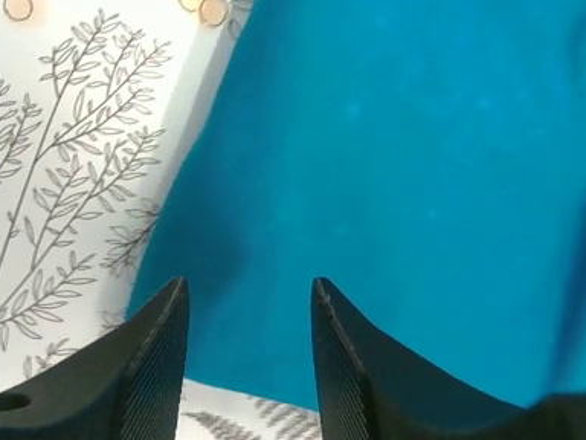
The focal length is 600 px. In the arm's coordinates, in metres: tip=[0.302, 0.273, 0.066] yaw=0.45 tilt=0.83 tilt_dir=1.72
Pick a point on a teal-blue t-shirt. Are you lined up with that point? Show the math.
Teal-blue t-shirt: pixel (475, 116)
Where the gripper would land, going straight down: (209, 264)
Error right in the image ≈ 0.089 m
Error up in the image ≈ 0.047 m
Image right, in the arm's axes = (cos(yaw), sin(yaw)) = (cos(0.45), sin(0.45)) = (0.900, 0.435)
Image up, in the arm's axes = (-sin(yaw), cos(yaw)) = (-0.435, 0.900)
Move = error right × image right + error up × image up = 0.089 × (0.900, 0.435) + 0.047 × (-0.435, 0.900) = (0.060, 0.081) m
Goal = tip + move = (0.302, 0.273) + (0.060, 0.081) = (0.362, 0.354) m
Length of the move = √(0.060² + 0.081²) = 0.101 m
Lined up (within 0.02 m)? 0.101 ≥ 0.02, so no
